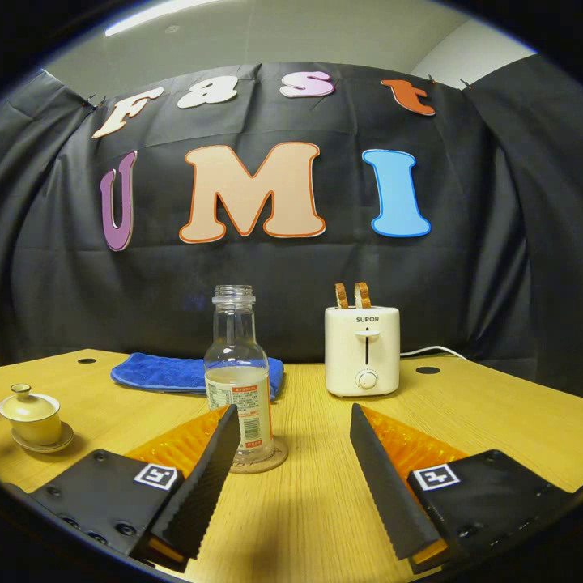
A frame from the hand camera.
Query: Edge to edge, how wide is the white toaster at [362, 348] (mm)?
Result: The white toaster at [362, 348]: about 116 millimetres.
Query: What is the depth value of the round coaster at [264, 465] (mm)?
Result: 203 millimetres from the camera.
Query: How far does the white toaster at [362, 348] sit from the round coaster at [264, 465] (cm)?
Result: approx 24.0 centimetres
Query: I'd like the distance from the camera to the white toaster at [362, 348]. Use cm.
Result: It's about 38.0 centimetres away.
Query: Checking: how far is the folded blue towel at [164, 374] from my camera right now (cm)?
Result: I'd say 42.5 centimetres.
